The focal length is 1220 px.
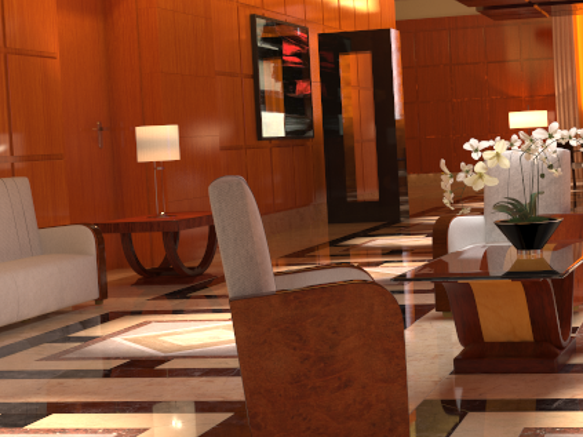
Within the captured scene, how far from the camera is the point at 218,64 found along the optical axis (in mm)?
13141

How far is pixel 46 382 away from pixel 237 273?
2203mm

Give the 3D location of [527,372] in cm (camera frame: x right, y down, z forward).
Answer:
(104, 69, 535)

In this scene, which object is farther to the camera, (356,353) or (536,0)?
(536,0)

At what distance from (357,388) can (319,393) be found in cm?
13

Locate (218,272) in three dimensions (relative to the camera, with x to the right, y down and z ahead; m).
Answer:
(-0.62, 0.46, 10.70)

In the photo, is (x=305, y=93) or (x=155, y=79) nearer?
(x=155, y=79)

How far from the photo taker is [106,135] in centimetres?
1152

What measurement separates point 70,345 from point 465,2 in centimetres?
1420

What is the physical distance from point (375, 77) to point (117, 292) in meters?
7.00

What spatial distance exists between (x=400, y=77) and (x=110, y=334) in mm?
9302

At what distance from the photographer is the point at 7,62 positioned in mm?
9271

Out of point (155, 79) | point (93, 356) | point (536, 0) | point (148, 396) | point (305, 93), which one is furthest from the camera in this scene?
point (536, 0)

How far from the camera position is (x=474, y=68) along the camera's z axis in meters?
26.9

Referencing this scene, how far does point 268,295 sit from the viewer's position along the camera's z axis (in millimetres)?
4035

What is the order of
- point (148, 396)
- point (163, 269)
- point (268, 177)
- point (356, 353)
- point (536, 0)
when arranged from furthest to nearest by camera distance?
point (536, 0)
point (268, 177)
point (163, 269)
point (148, 396)
point (356, 353)

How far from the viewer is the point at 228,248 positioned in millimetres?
4111

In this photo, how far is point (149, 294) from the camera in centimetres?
938

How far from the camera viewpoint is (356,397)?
13.3 ft

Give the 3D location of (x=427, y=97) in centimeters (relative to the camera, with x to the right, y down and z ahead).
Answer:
(306, -273, 2726)

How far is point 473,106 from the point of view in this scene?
2694cm

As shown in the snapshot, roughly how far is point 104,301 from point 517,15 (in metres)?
15.4

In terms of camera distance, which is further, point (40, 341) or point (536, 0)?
point (536, 0)
